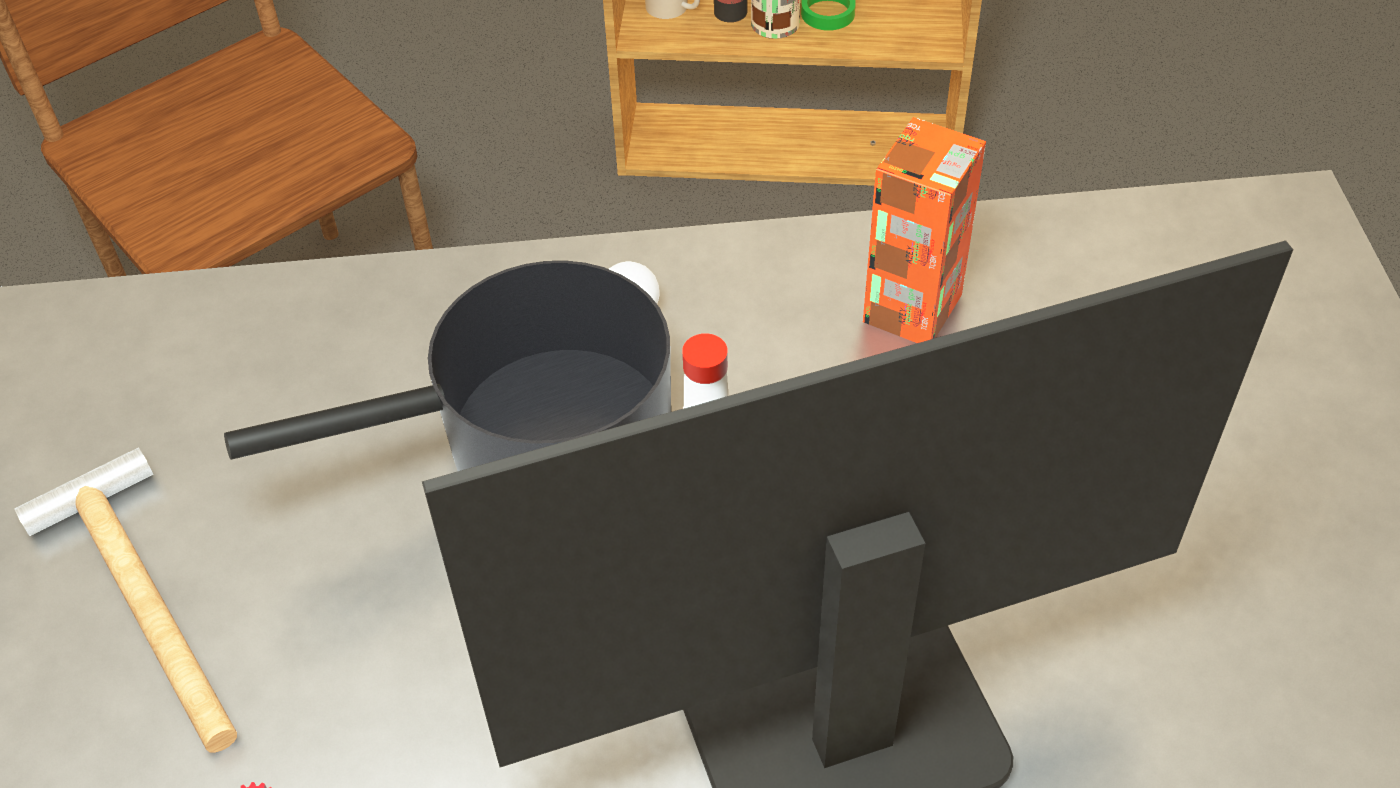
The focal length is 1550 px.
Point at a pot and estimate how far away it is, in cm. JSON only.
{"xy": [518, 368], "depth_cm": 141.2}
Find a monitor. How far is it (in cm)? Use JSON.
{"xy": [834, 532], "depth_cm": 95.9}
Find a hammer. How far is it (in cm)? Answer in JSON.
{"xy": [135, 584], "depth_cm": 124.8}
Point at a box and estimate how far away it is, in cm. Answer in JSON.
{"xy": [921, 229], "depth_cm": 131.9}
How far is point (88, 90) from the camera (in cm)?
314.4
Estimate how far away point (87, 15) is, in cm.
227.5
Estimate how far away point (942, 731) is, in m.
1.167
